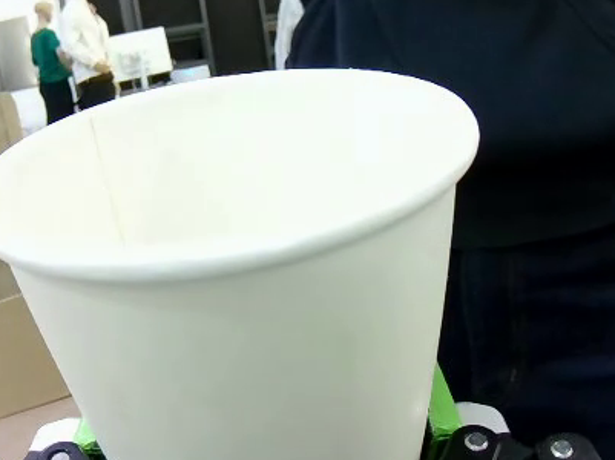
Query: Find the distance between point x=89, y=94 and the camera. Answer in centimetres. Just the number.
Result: 404.9
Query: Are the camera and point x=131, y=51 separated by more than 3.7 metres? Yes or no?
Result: Yes.
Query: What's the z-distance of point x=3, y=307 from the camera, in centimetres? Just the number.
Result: 34.0
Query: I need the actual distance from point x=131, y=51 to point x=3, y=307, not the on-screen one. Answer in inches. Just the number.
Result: 192.4
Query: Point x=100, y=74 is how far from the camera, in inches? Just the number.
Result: 153.9
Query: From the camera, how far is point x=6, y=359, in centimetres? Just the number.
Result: 34.9
